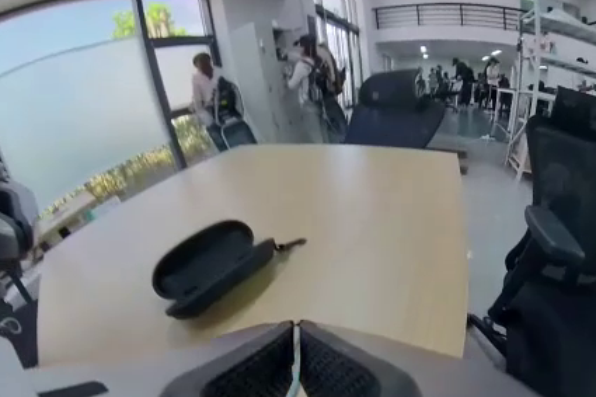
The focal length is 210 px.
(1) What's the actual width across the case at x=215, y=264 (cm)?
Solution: 16.1
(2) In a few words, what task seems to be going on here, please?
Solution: Possibly handling a glasses case
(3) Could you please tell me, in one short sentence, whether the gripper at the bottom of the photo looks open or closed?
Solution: The gripper looks closed, with its jaws meeting in the middle.
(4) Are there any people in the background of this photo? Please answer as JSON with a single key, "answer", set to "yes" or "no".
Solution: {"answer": "yes"}
